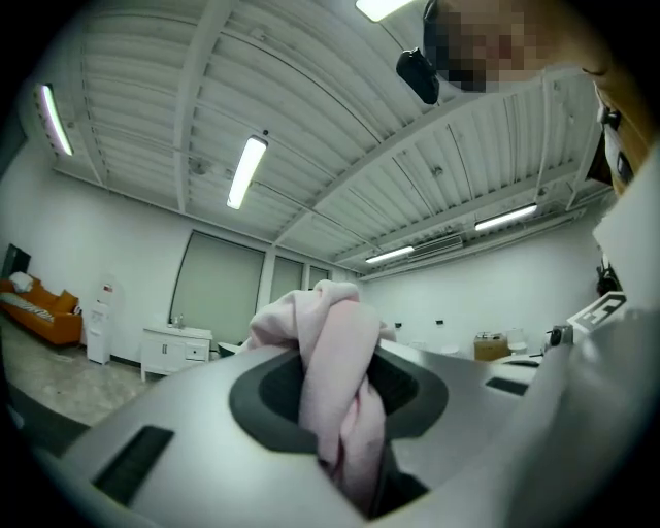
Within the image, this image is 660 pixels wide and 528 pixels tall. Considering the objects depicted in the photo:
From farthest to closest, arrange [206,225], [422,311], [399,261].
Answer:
[399,261] > [422,311] > [206,225]

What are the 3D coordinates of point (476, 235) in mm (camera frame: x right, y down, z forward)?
(3395, -646, 2922)

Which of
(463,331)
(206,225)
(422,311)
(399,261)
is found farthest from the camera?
(399,261)

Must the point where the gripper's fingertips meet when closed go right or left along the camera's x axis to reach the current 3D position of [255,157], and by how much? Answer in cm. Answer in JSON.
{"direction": "left", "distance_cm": 74.6}

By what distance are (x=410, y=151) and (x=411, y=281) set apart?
3.385 meters

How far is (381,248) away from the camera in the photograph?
3342 mm

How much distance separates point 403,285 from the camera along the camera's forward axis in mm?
4161

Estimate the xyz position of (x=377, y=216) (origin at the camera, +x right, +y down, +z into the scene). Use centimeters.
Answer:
(75.7, -81.0, 258.9)

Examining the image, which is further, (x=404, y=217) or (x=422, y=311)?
(x=422, y=311)

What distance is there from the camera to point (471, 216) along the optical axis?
2.293 m

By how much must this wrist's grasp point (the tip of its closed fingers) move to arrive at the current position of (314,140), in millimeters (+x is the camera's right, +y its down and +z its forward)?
(-219, -1333, 1274)

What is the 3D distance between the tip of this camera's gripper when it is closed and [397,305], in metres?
4.529

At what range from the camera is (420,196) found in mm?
2069

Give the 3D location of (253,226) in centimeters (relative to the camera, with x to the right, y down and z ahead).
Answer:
(-161.2, -72.6, 286.2)

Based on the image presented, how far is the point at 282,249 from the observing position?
11.388ft

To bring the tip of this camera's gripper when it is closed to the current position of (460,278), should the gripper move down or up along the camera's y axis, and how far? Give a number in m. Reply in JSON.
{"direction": "down", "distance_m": 0.333}

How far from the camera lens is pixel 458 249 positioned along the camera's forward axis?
2.993m

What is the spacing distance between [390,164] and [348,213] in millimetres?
1088

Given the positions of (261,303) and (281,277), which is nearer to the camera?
(261,303)

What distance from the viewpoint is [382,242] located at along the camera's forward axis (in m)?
3.161

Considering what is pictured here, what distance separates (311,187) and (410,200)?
4.938 ft

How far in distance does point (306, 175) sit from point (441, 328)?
415.8 cm

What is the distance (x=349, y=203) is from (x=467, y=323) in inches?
141.43

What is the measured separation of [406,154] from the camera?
1470 mm

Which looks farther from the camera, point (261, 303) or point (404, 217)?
point (261, 303)

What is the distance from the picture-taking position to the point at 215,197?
204.7 cm

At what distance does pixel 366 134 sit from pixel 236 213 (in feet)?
7.953
